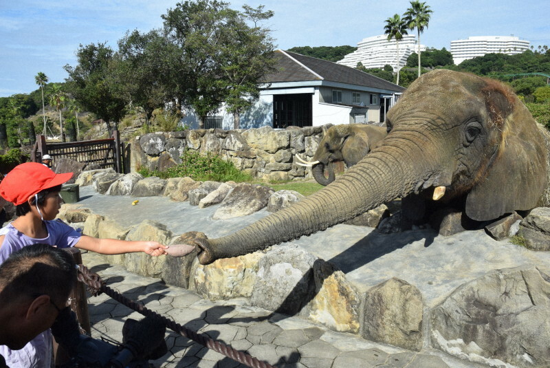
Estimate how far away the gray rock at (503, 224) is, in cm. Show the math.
Edge pixels: (488, 234), (521, 218)
Actual size ≈ 35.7 cm
Size in pixels = √((521 - 488)² + (234 - 218)²) = 37 px
Focal length ≈ 450 px
Depth = focal length · actual size / size in pixels = 450 · 35.7 / 37 = 434.2 cm
